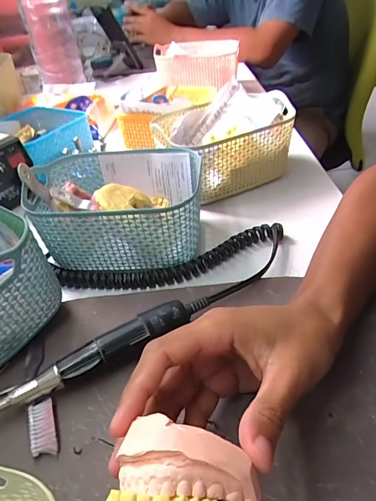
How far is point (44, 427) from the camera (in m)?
0.25
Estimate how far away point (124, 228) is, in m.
0.35
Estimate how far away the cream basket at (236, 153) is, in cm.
49.0
